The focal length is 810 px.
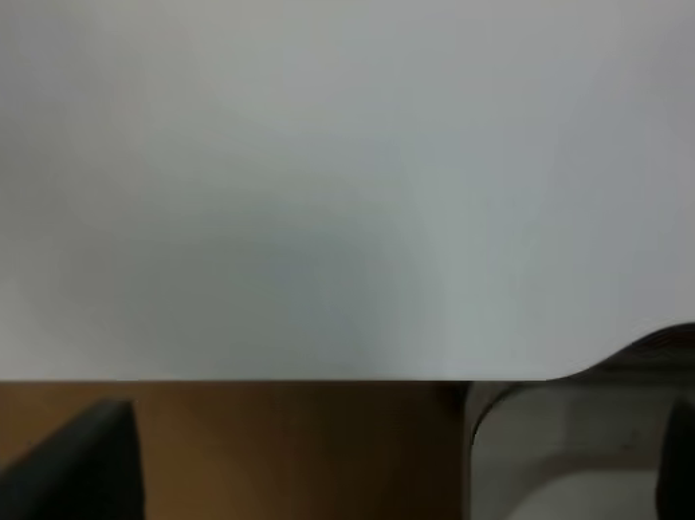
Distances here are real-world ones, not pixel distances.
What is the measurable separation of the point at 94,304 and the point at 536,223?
18.6 cm

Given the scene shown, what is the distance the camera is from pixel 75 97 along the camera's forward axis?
1.116ft

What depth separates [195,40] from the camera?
1.088 feet

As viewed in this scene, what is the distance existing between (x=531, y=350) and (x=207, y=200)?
146mm

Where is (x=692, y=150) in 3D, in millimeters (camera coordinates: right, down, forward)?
(135, -43, 316)

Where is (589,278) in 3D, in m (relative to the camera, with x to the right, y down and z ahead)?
(0.097, 0.007, 0.324)

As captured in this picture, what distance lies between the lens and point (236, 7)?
1.078ft

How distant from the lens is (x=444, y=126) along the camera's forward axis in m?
0.325

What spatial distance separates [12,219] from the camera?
1.148ft

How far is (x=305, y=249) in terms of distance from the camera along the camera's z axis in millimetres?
335

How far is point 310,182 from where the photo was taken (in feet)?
1.091

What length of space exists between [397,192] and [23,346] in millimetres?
172

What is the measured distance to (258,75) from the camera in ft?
1.085

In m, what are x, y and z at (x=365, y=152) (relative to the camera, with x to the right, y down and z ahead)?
(0.007, -0.044, 0.329)

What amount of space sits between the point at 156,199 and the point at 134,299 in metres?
0.044

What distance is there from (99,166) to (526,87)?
0.177 meters

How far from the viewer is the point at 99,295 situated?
34.9cm

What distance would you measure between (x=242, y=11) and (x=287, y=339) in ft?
0.442
